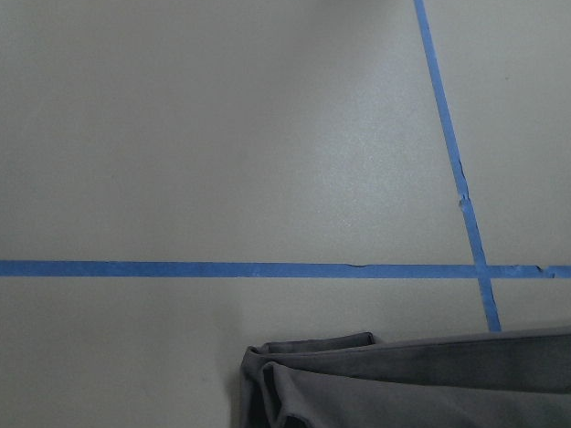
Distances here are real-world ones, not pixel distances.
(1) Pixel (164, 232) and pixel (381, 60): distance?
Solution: 24.2 cm
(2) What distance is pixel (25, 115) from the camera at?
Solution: 30.2 cm
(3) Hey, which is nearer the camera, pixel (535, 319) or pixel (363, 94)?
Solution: pixel (535, 319)
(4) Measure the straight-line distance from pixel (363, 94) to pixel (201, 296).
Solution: 21.3 cm
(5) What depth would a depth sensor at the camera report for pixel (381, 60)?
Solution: 37.8 cm
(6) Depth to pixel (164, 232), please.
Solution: 28.4 cm
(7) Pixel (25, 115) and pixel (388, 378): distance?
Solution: 30.7 cm
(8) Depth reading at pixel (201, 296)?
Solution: 27.2 cm
